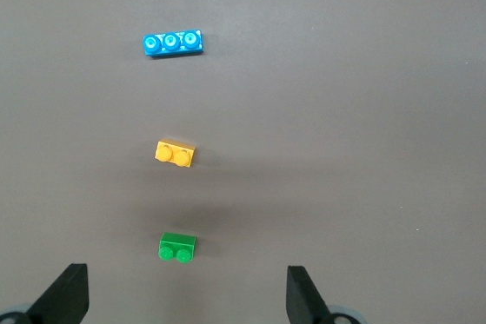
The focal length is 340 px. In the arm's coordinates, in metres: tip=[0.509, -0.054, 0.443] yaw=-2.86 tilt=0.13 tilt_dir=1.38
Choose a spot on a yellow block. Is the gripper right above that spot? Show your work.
Yellow block: at (174, 152)
Spot straight below the gripper: (219, 128)
Offset right in the picture ~ -0.076 m
Offset up in the picture ~ -0.032 m
Picture right, in the arm's axes = (cos(yaw), sin(yaw)) = (cos(-2.86), sin(-2.86)) = (-0.961, -0.278)
Picture up, in the arm's axes = (-sin(yaw), cos(yaw)) = (0.278, -0.961)
Move = offset right * picture right + offset up * picture up = -0.076 * (-0.961, -0.278) + (-0.032) * (0.278, -0.961) = (0.064, 0.052) m
Target = tip + move = (0.509, -0.054) + (0.064, 0.052) = (0.573, -0.002) m
Distance to move = sqrt(0.064**2 + 0.052**2) = 0.082 m
Lined up (within 0.02 m)? 0.082 >= 0.02, so no
